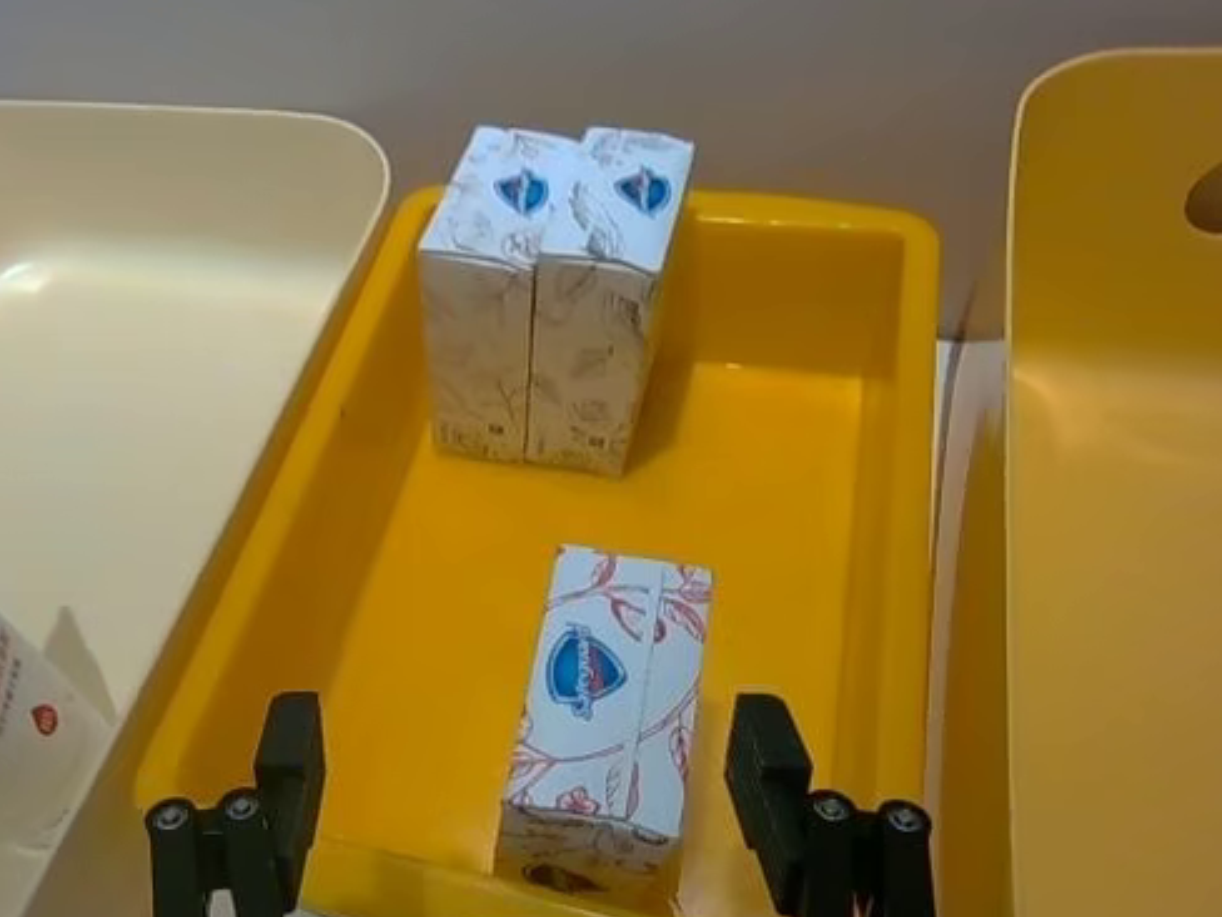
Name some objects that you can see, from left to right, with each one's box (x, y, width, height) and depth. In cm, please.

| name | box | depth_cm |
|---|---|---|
| white soap box | [418, 125, 160, 336] | 28.2 |
| white soap box | [496, 546, 215, 353] | 18.9 |
| white soap box | [526, 128, 168, 348] | 27.4 |

